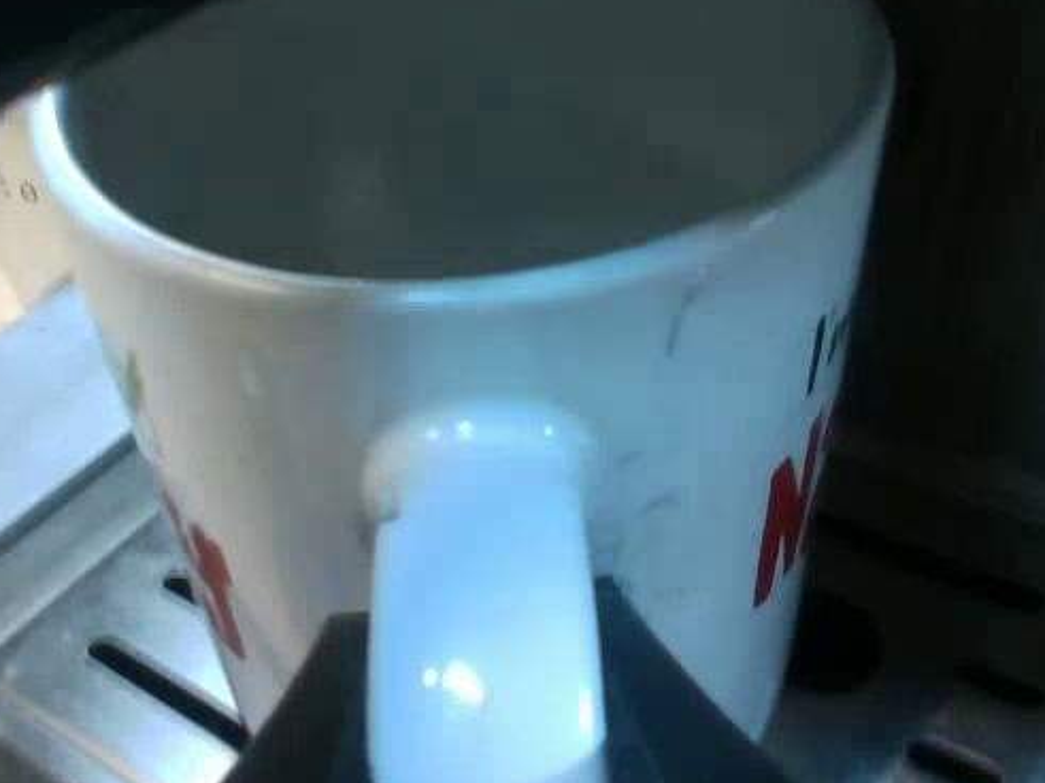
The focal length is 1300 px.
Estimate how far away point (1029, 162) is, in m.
0.17
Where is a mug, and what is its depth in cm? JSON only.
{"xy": [465, 298], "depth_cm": 10.1}
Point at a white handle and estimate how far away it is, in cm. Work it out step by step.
Location: (475, 596)
Edge pixels: (369, 652), (599, 647)
Apparent size = sqrt((599 - 369)^2 + (652 - 647)^2) = 230 px
Real size ≈ 1.7 cm
Distance = focal length * real size / apparent size = 1300 * 1.7 / 230 = 9.6 cm
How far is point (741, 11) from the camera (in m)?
0.15
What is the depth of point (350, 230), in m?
0.17
